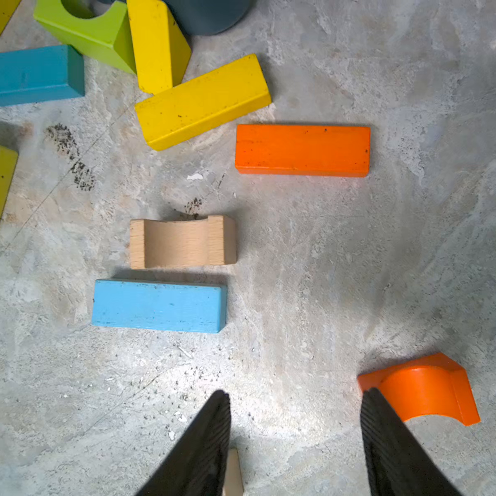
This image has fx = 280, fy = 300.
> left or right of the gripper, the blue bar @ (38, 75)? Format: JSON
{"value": "left"}
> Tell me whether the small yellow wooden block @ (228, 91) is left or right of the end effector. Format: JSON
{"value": "left"}
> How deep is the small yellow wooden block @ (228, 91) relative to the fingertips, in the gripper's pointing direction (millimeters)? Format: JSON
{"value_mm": 152}
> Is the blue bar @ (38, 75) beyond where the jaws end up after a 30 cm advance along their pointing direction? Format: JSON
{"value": false}
